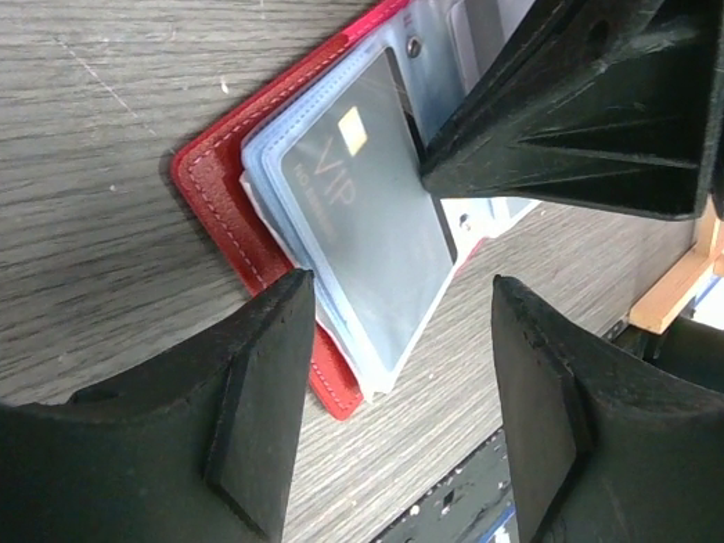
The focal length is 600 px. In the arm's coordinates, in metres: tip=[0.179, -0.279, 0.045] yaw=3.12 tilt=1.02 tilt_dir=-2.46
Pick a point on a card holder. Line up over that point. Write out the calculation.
Card holder: pixel (224, 204)
Going straight down, the gripper lands at: (341, 266)
Error right in the picture ~ -0.028 m
Error up in the picture ~ 0.021 m
Picture right, in the arm's axes = (cos(yaw), sin(yaw)) = (cos(3.12), sin(3.12)) = (-1.000, 0.022)
Picture up, in the arm's axes = (-sin(yaw), cos(yaw)) = (-0.022, -1.000)
Move = error right * picture right + error up * picture up = -0.028 * (-1.000, 0.022) + 0.021 * (-0.022, -1.000) = (0.028, -0.022) m
Goal = tip + move = (0.179, -0.279) + (0.028, -0.022) = (0.207, -0.301) m
Distance to move = sqrt(0.028**2 + (-0.022)**2) = 0.036 m
Already lined up (within 0.02 m)? 0.036 >= 0.02, so no
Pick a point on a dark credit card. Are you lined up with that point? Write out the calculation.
Dark credit card: pixel (371, 190)
Going straight down, the gripper lands at: (341, 266)
Error right in the picture ~ 0.014 m
Error up in the picture ~ 0.018 m
Picture right, in the arm's axes = (cos(yaw), sin(yaw)) = (cos(3.12), sin(3.12)) = (-1.000, 0.022)
Picture up, in the arm's axes = (-sin(yaw), cos(yaw)) = (-0.022, -1.000)
Move = error right * picture right + error up * picture up = 0.014 * (-1.000, 0.022) + 0.018 * (-0.022, -1.000) = (-0.014, -0.018) m
Goal = tip + move = (0.179, -0.279) + (-0.014, -0.018) = (0.165, -0.297) m
Distance to move = sqrt((-0.014)**2 + (-0.018)**2) = 0.023 m
Lined up (within 0.02 m)? 0.023 >= 0.02, so no
